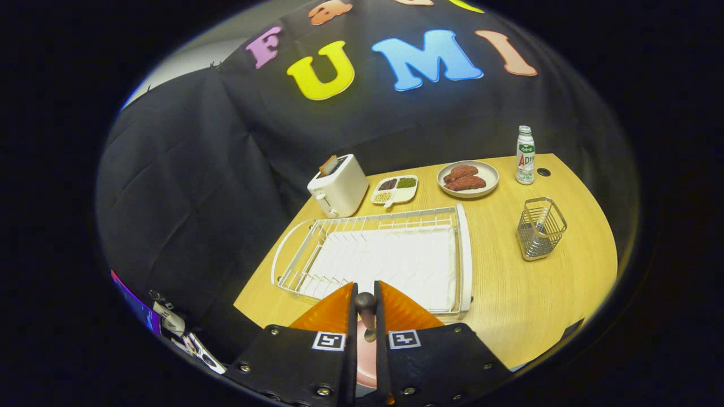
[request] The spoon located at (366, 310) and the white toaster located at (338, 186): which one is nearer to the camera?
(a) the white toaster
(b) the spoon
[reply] b
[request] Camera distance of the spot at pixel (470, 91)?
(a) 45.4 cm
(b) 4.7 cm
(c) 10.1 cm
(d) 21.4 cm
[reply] a
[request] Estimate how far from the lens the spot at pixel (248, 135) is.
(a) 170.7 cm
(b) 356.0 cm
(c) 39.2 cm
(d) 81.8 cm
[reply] d
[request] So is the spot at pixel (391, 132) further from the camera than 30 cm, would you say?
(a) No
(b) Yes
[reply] b
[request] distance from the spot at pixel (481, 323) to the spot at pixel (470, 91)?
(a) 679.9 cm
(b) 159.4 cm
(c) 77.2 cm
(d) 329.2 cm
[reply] c
